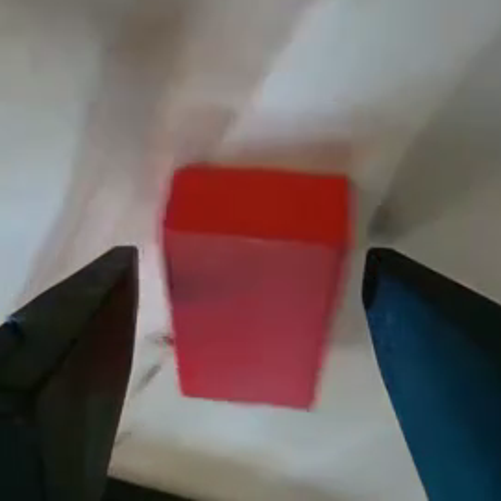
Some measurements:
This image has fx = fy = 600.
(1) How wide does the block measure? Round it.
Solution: 1 inch
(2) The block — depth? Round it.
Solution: 4 inches
